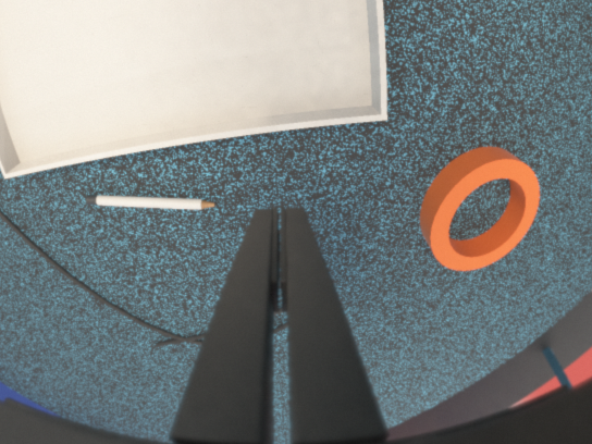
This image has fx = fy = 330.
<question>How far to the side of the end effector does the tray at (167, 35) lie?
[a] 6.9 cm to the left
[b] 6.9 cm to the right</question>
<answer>a</answer>
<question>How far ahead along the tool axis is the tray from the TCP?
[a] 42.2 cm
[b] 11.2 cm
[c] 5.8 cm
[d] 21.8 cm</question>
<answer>b</answer>
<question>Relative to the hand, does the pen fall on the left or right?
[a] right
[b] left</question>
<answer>b</answer>
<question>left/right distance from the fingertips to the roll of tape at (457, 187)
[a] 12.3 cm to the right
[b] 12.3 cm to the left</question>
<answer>a</answer>
